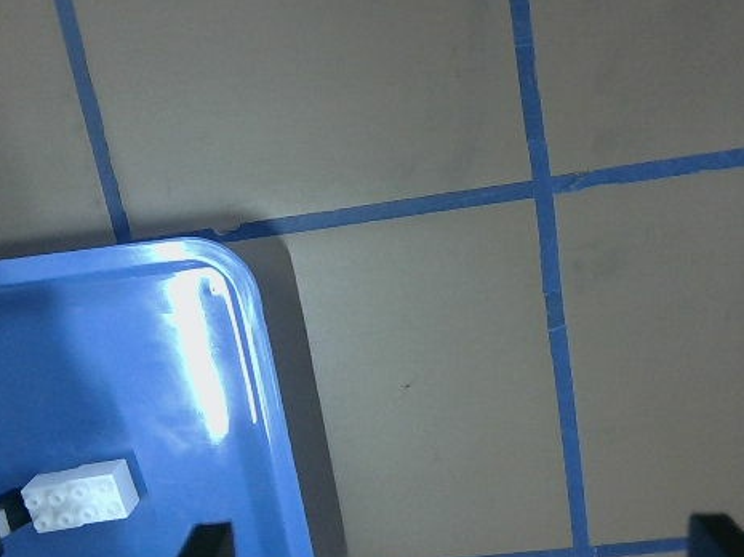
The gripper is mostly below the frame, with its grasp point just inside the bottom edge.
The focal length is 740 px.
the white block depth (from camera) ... 18.3 inches
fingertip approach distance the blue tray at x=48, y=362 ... 11.9 inches
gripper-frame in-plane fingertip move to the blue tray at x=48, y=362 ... left 9.2 inches, down 1.4 inches
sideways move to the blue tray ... left 9.2 inches
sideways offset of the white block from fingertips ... left 8.2 inches
